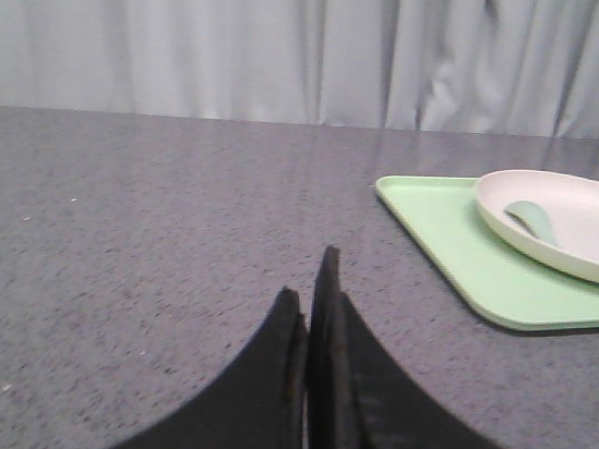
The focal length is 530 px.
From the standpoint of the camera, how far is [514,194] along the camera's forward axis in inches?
23.12

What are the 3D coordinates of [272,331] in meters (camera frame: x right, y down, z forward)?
(-0.005, 0.020, 0.100)

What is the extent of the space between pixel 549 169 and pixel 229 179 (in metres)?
0.451

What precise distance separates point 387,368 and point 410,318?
0.311m

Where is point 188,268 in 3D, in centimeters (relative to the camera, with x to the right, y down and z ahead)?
(-8.5, 3.4, 41.4)

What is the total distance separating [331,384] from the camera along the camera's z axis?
0.087 meters

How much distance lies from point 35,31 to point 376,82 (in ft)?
1.511

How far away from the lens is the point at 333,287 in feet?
0.375

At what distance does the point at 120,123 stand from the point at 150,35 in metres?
0.124

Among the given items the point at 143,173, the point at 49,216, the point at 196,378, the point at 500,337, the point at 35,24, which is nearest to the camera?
the point at 196,378

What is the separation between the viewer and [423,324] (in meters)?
0.382

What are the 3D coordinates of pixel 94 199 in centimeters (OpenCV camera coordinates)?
(-18.9, -2.3, 50.2)

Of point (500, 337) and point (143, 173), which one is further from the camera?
point (143, 173)

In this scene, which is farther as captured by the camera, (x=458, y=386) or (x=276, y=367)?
(x=458, y=386)

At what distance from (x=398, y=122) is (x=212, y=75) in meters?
0.296

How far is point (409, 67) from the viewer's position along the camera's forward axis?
2.600 ft

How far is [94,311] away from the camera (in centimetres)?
36.0

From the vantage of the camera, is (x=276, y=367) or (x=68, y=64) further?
(x=68, y=64)

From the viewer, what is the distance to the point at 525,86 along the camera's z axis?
85.1cm

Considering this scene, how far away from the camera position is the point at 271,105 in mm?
785

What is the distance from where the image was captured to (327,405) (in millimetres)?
88

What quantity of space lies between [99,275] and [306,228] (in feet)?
0.603

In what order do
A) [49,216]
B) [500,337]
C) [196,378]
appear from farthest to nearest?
[49,216] → [500,337] → [196,378]
